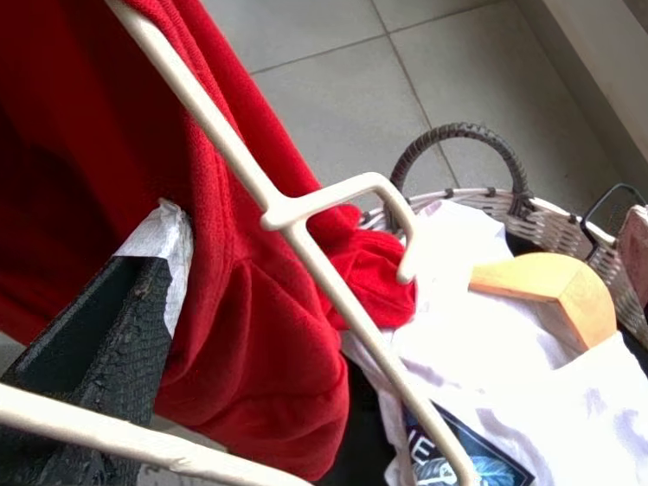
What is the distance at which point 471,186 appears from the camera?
0.947m

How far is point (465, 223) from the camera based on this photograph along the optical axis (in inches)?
19.60

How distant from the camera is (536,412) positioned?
0.400 metres

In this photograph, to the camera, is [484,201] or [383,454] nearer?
[383,454]

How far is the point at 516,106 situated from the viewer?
97.9cm

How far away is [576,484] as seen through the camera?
373 mm

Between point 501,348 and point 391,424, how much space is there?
4.20 inches

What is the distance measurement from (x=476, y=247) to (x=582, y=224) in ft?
0.315

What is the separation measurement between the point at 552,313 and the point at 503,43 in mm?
754

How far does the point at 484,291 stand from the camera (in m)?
0.471

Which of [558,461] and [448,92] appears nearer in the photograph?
[558,461]

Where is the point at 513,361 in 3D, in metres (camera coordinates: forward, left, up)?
(0.436, -0.151, -0.094)

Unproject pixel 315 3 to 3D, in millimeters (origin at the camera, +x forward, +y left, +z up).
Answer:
(1157, 15, 491)

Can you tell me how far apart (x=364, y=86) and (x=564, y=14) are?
36.4cm

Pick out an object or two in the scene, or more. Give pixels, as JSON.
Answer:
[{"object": "tan wooden hanger", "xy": [553, 286]}]

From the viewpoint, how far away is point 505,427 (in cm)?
39.7

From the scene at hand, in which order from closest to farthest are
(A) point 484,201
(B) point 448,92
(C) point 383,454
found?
(C) point 383,454, (A) point 484,201, (B) point 448,92

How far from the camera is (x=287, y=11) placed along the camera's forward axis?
1.155 m
